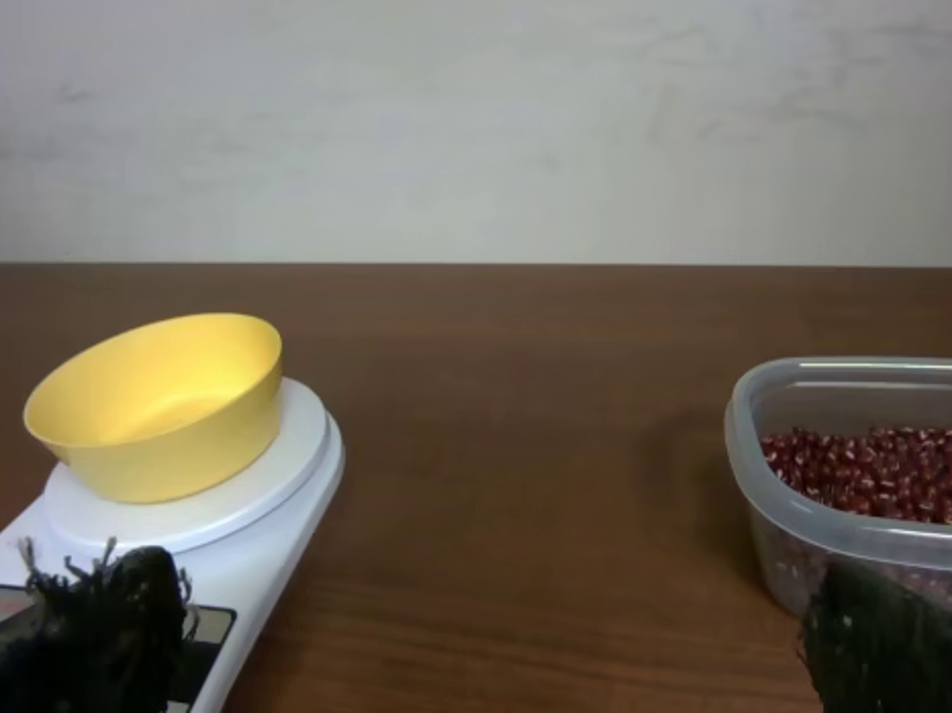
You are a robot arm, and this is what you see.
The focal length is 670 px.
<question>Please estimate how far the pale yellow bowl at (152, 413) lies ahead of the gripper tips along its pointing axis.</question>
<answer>about 0.246m</answer>
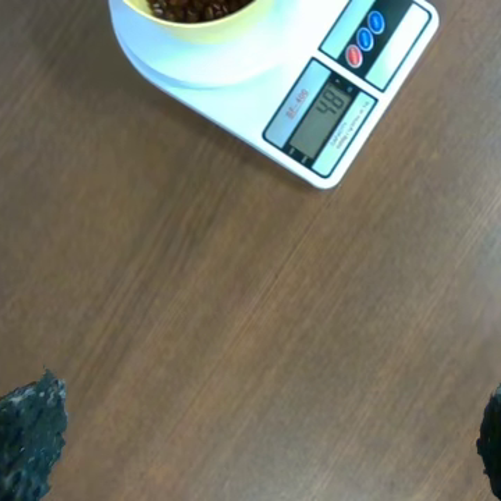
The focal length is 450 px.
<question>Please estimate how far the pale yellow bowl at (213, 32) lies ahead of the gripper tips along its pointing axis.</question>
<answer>about 0.237m</answer>
